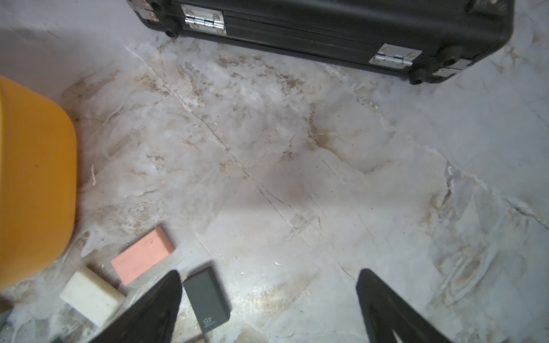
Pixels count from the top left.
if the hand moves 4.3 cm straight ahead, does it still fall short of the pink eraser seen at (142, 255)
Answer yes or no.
yes
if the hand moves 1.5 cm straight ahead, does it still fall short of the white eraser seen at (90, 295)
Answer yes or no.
yes
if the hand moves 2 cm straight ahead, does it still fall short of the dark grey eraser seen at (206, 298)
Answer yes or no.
yes
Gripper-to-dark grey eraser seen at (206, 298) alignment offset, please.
left 6 cm, then down 8 cm
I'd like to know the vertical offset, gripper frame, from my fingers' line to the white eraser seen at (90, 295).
down 7 cm
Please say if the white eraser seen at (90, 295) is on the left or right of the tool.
left
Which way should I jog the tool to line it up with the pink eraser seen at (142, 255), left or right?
left
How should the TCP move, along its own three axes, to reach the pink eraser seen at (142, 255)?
left 11 cm, then down 5 cm, then forward 5 cm
